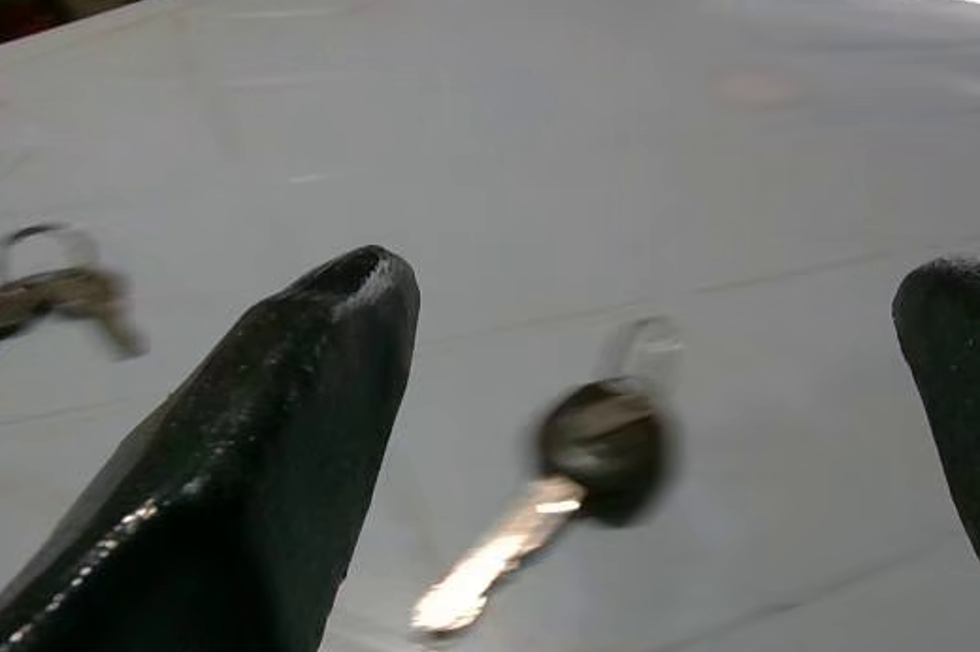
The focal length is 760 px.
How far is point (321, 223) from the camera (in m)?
0.299
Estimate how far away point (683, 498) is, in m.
0.195
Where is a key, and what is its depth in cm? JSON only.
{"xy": [602, 441], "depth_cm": 20.4}
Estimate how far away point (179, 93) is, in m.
0.400
